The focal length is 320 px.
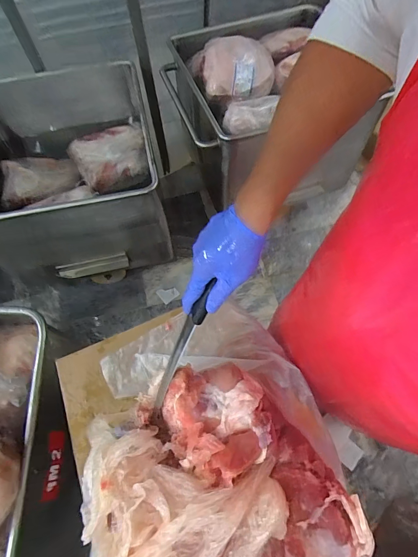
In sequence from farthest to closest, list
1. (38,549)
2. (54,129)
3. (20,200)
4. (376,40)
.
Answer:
1. (54,129)
2. (20,200)
3. (38,549)
4. (376,40)

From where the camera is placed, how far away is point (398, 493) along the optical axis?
43.40 inches

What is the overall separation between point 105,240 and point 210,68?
69.9 cm

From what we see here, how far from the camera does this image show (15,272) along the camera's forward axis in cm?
119.0

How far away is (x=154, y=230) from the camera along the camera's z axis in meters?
1.148

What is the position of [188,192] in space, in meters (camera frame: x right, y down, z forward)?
(-0.110, -0.465, 1.715)

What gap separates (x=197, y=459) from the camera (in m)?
0.396

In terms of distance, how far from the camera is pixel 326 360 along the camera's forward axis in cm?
48.3

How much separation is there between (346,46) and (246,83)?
925mm

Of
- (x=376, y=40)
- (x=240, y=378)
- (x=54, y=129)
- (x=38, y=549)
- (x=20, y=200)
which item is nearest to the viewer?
(x=376, y=40)

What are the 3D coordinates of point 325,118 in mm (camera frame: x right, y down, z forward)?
(122, -167, 331)

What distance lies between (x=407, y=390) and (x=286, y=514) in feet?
0.703

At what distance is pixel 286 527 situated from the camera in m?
0.356

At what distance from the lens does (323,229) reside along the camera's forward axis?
1586 mm

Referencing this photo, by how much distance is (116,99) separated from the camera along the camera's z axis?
4.250ft

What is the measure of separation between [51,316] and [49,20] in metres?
1.927

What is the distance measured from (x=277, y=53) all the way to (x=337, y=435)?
1.433 metres

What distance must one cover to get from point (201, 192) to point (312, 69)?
1.393m

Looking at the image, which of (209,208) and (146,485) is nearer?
(146,485)

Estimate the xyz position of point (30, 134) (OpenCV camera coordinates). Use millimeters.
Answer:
(-769, -620, 1363)

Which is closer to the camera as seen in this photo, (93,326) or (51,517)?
(51,517)

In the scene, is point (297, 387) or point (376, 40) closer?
point (376, 40)

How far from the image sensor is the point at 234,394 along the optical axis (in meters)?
0.445
